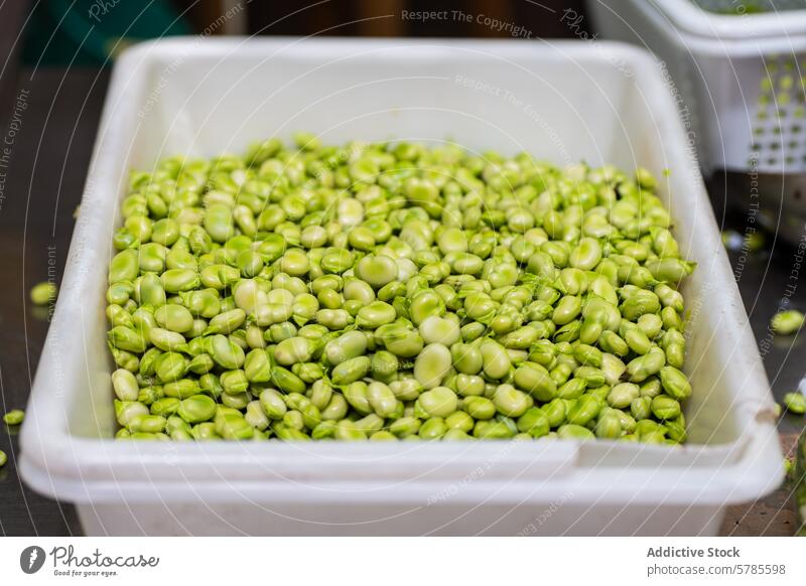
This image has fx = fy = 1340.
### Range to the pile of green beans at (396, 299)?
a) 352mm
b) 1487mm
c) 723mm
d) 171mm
c

